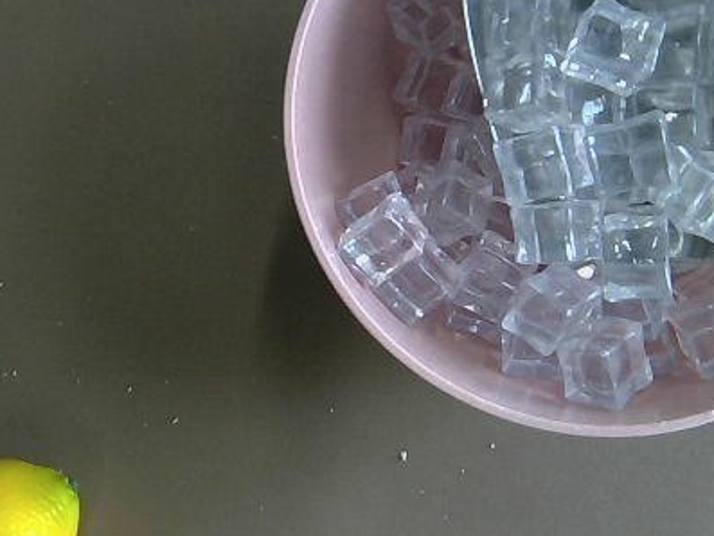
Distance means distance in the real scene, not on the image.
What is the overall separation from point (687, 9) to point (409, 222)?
4.47 inches

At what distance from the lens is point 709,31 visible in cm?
27.7

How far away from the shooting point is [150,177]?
1.191 ft

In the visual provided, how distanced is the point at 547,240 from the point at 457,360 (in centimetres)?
5.5

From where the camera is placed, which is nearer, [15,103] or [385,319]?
[385,319]

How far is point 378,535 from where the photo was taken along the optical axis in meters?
0.354

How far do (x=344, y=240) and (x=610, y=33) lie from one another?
110 mm

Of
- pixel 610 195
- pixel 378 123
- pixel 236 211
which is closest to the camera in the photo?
pixel 610 195

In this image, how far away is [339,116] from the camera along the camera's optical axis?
0.306 m

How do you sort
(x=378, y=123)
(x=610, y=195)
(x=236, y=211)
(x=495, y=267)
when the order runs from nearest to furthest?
(x=610, y=195)
(x=495, y=267)
(x=378, y=123)
(x=236, y=211)

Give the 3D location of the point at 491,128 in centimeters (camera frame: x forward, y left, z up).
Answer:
(28.3, -4.5, 4.7)

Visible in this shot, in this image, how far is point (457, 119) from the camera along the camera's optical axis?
0.325 metres

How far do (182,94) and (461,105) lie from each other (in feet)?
0.413

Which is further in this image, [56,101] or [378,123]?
[56,101]

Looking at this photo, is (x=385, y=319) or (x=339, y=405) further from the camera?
(x=339, y=405)

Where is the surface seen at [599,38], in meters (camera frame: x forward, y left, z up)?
(0.274, -0.079, 0.074)

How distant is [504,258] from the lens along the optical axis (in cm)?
29.7

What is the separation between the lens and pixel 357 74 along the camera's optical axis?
1.031 ft

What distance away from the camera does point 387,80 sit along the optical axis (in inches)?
13.32

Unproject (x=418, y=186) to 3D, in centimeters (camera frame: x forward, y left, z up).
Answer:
(31.8, -2.3, 3.1)

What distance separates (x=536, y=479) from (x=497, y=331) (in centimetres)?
8.0

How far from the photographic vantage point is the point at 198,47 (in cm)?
36.7

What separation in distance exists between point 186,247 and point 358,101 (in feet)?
0.334
